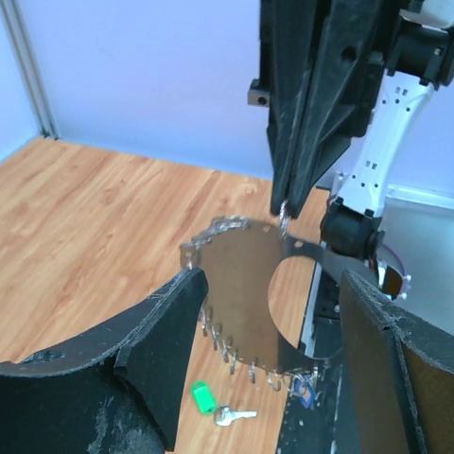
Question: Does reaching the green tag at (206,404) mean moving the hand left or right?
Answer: Left

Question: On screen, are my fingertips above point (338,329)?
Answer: Yes

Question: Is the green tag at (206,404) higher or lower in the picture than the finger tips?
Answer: Lower

